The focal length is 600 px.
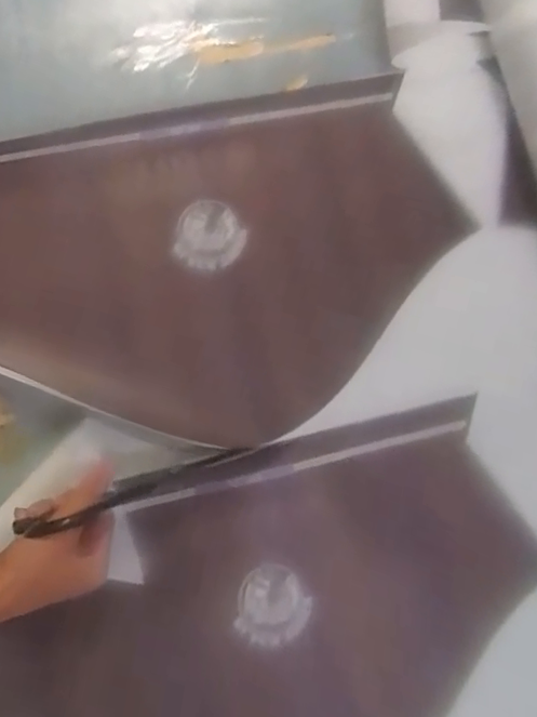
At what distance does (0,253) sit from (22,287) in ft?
0.12

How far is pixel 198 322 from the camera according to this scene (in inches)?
21.74

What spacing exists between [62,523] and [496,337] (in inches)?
18.52

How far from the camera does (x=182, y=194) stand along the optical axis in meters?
0.55

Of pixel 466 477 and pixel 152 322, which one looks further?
pixel 466 477

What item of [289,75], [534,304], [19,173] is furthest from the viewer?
[534,304]

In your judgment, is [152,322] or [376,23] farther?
[376,23]

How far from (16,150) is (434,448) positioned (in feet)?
1.63

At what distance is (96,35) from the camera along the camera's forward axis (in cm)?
55.9

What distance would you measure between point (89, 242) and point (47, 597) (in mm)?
289

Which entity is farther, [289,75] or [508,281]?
[508,281]

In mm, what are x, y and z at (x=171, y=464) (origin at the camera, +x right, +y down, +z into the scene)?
(-87, 88, 545)

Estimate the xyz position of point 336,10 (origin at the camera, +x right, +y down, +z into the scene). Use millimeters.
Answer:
(75, -376, 608)

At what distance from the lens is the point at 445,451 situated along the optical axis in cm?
64.6

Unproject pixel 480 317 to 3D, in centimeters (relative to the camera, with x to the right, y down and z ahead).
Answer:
(22.3, -5.1, 68.2)

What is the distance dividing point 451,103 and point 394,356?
0.28m

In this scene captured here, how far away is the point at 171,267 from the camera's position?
552mm

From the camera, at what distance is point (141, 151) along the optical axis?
21.27 inches

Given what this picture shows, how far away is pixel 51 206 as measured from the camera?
20.72 inches

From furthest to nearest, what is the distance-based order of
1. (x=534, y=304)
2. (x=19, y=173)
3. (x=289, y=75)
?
(x=534, y=304) > (x=289, y=75) > (x=19, y=173)

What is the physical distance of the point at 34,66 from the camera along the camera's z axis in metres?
0.54

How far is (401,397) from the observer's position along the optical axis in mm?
687

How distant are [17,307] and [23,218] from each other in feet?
0.27
